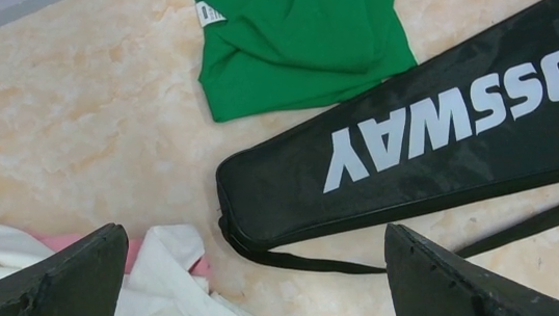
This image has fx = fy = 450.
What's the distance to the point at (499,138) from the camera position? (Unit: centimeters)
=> 43.5cm
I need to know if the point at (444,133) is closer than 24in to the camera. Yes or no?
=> yes
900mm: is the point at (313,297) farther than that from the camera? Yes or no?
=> no
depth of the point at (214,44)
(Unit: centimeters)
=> 44.1cm
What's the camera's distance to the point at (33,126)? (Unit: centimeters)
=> 43.2cm
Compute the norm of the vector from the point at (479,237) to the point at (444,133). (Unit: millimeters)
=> 102mm
